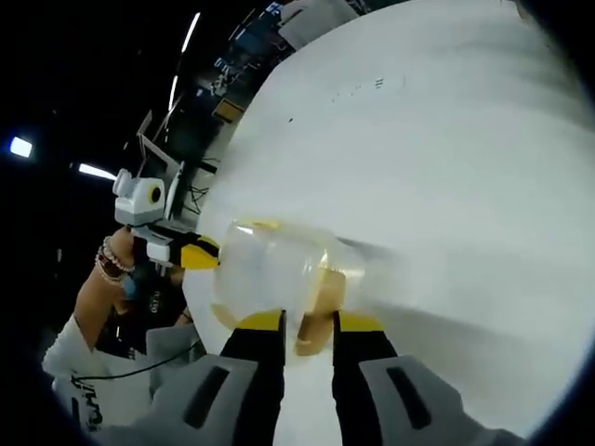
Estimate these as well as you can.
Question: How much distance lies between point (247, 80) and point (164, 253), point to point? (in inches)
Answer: Approximately 218.2 in.

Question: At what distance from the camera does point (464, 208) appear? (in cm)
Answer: Depth: 12.3 cm.

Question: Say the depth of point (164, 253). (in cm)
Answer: Roughly 19.4 cm from the viewpoint.

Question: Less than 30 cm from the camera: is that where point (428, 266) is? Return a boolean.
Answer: true

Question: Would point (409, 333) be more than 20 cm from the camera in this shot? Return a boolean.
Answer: false

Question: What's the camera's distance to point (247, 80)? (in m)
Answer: 3.940 m.

